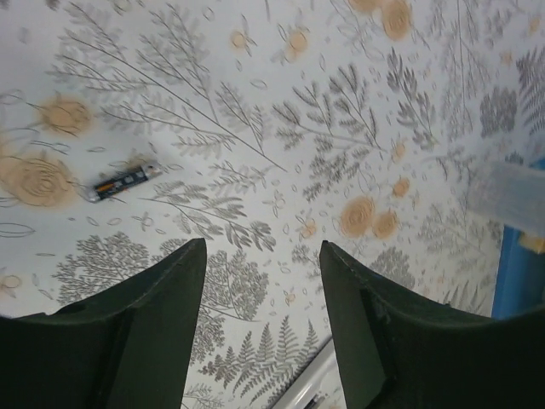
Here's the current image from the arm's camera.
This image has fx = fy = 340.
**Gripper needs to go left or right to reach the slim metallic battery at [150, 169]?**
left

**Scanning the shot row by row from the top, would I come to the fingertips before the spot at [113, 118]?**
no

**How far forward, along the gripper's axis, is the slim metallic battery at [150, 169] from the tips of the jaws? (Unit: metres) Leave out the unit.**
0.066

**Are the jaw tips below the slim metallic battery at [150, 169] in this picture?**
yes

